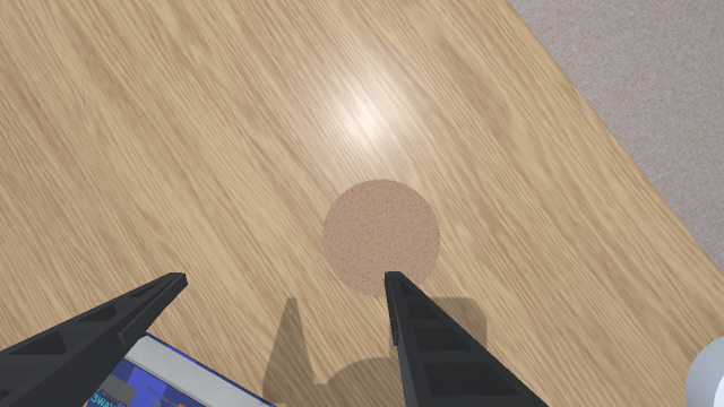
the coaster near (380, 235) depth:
20.8 centimeters
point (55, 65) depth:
24.3 centimeters
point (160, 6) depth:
23.3 centimeters
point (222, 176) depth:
22.6 centimeters
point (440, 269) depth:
20.7 centimeters
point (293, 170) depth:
22.0 centimeters
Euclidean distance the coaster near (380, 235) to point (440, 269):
5.2 centimeters
